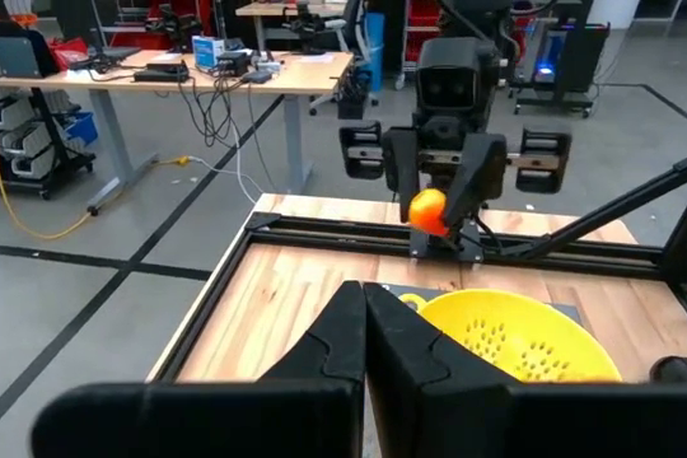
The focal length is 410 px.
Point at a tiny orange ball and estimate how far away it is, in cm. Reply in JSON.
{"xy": [428, 205], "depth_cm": 28.7}
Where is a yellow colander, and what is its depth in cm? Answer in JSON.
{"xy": [513, 330], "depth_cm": 35.6}
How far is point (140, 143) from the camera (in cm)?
328.4
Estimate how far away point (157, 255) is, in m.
2.145
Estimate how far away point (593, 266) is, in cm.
69.3
